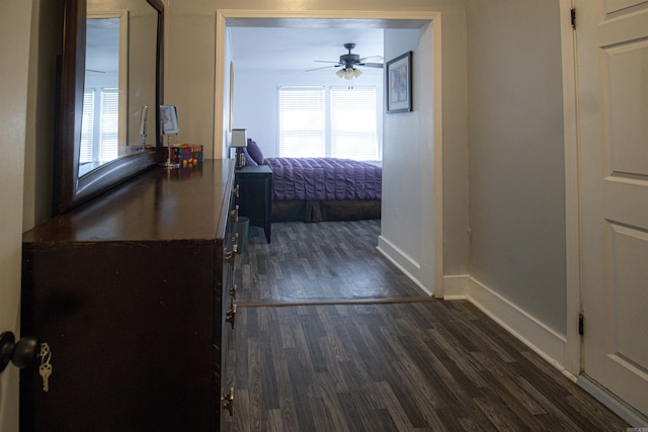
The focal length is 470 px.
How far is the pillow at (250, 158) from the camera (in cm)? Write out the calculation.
Edges: (244, 148), (256, 166)
Actual size ≈ 27.7 cm
Size in pixels = √((256 - 244)² + (166 - 148)²) = 22 px
Distance from the camera = focal length × actual size / size in pixels = 470 × 27.7 / 22 = 591.8 cm
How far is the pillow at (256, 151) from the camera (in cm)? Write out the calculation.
Edges: (247, 138), (262, 164)
Actual size ≈ 39.3 cm
Size in pixels = √((262 - 247)² + (164 - 138)²) = 30 px
Distance from the camera = focal length × actual size / size in pixels = 470 × 39.3 / 30 = 615.7 cm
